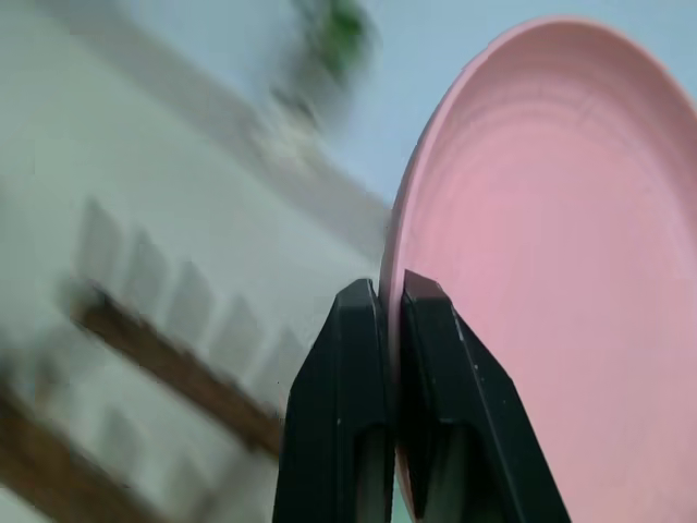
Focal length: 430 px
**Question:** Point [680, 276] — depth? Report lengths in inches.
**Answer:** 6.8 inches

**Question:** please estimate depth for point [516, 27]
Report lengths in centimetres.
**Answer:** 11.3 centimetres

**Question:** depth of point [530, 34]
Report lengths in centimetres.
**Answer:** 11.6 centimetres

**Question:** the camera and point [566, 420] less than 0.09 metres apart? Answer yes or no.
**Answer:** No

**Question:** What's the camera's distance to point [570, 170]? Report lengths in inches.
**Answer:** 5.9 inches

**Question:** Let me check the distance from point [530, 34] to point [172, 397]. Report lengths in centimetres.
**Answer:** 31.5 centimetres

